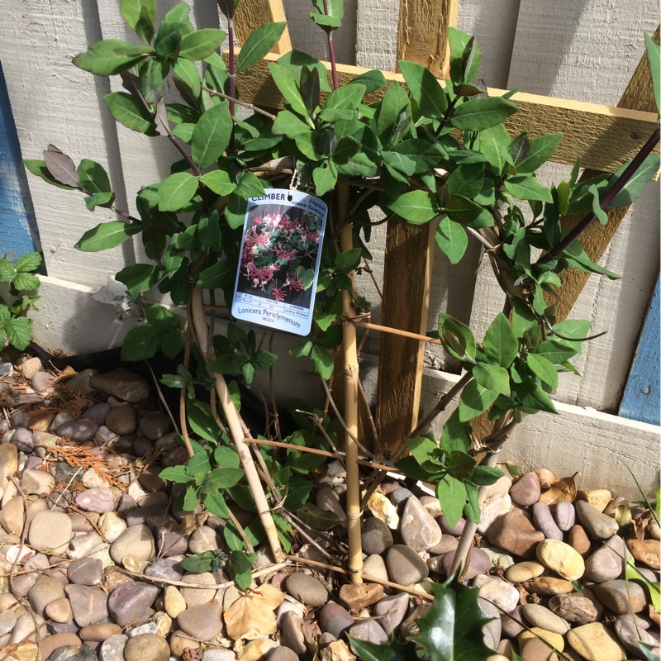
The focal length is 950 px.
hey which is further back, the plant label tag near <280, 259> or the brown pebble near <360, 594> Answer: The brown pebble.
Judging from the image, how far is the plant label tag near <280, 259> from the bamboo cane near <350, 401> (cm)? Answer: 18 cm.
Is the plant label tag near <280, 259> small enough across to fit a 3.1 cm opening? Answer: Nope.
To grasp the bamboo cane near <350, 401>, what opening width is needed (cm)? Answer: 1 cm.
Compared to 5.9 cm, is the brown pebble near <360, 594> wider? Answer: Nope.
